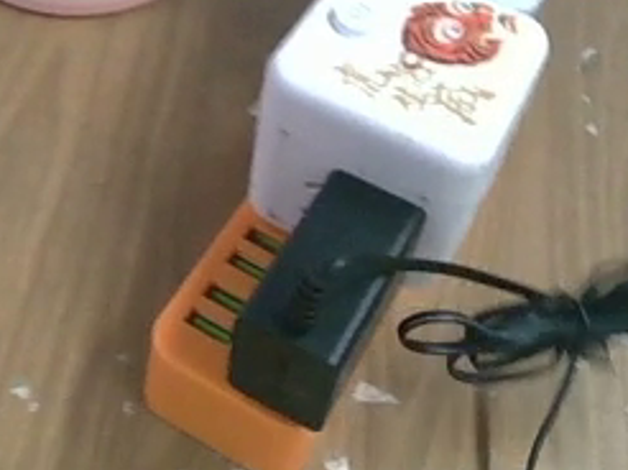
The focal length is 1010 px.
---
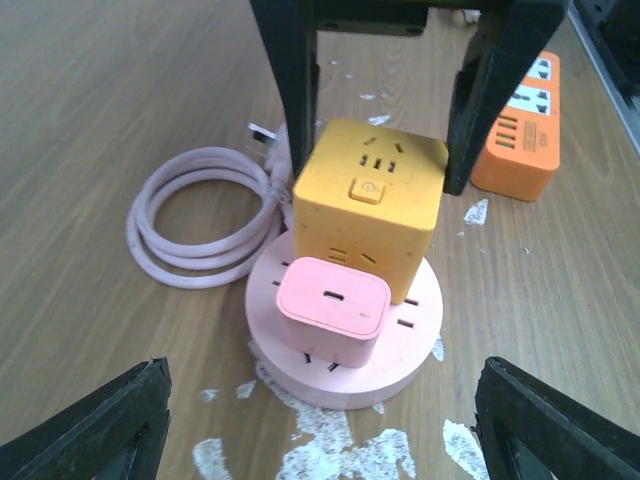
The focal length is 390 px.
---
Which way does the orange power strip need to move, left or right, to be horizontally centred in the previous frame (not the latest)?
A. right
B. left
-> A
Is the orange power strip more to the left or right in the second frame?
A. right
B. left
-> A
